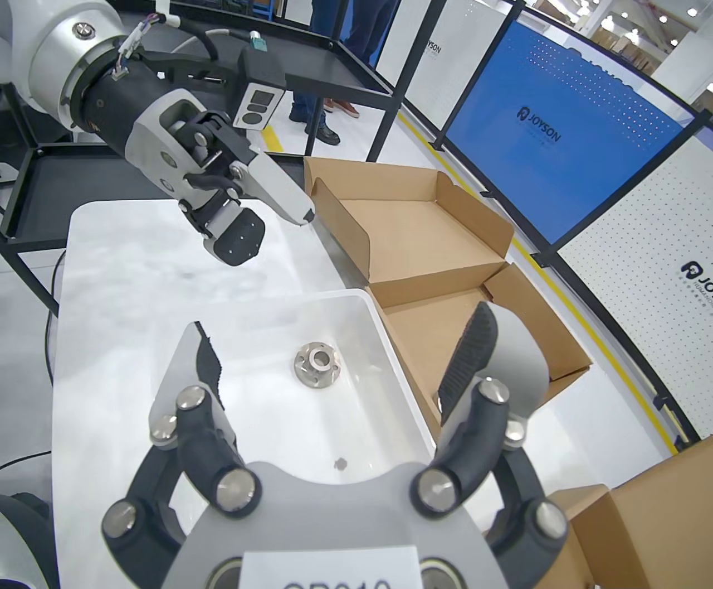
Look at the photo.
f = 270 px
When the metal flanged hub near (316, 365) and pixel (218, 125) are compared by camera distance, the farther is the metal flanged hub near (316, 365).
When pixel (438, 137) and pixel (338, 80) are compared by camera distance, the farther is pixel (438, 137).
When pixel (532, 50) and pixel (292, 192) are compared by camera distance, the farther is pixel (532, 50).
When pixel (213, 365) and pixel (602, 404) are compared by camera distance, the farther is pixel (602, 404).
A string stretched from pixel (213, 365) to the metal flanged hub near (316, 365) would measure 22.6 cm.
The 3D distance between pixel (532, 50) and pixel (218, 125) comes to 255.1 cm.
